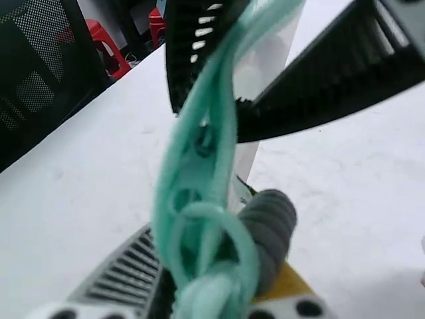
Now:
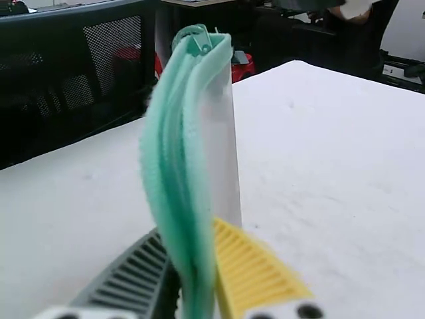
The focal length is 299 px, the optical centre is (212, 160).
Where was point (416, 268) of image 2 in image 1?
[389, 170]
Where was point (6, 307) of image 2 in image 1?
out of view
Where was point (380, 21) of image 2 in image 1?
out of view
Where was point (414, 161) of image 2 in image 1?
hidden
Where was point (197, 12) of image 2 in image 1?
out of view
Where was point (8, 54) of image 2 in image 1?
out of view
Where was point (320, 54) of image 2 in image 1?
out of view
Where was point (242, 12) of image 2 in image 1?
out of view
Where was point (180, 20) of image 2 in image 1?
out of view
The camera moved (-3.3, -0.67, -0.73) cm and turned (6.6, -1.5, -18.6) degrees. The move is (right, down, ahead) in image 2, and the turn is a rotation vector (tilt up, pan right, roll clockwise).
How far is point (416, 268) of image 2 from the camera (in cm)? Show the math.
Match in image 1: (389, 170)
Lens distortion: small
With the camera's turn undone = (389, 170) rotated by (-6.6, 1.5, 18.6) degrees = (385, 264)
Parallax in x = 385 − 416 = -31 px
Pixels from centre = 385 − 212 = 173 px
Depth = (focal length × move right − pixels from centre × move ahead) ÷ parallax = (299 × (-3.3) − 173 × (-0.73)) ÷ (-31) = (-986.7 − (-126.29)) ÷ (-31) = -860.41 ÷ (-31) = 27.8 cm
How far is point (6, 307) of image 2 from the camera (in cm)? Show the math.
Match in image 1: out of view, so can't triangulate
Estimated depth ≈ 26.5 cm
